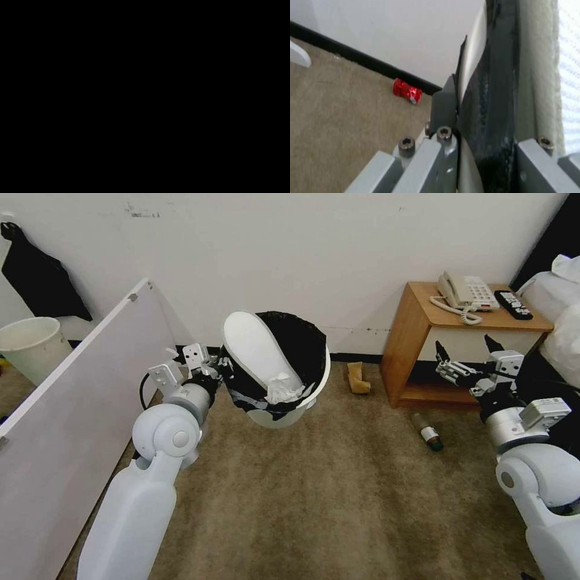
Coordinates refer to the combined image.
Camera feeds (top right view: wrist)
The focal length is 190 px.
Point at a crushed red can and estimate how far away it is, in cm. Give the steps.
Pixel: (407, 90)
Opposite edges: (393, 84), (420, 98)
Span in the image = √((420 - 393)² + (98 - 84)²) = 30 px
Physical span ≈ 13.2 cm
Depth = focal length · physical span / span in the image = 190 · 13.2 / 30 = 83.6 cm
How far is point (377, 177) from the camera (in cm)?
7.1
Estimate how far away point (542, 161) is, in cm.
7.6
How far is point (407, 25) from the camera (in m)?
0.80
